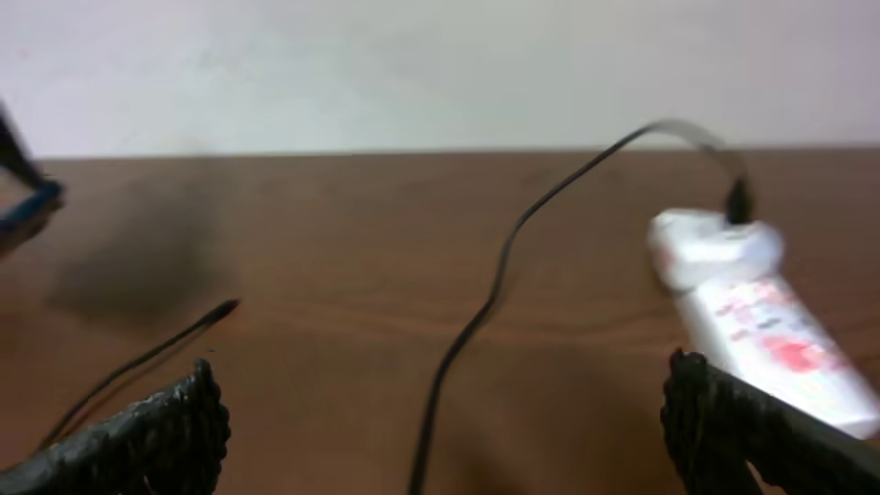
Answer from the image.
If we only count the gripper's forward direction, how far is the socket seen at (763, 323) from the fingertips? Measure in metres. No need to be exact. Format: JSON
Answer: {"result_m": 0.16}
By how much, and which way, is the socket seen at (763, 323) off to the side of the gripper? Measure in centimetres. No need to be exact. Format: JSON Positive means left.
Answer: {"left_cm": -20}
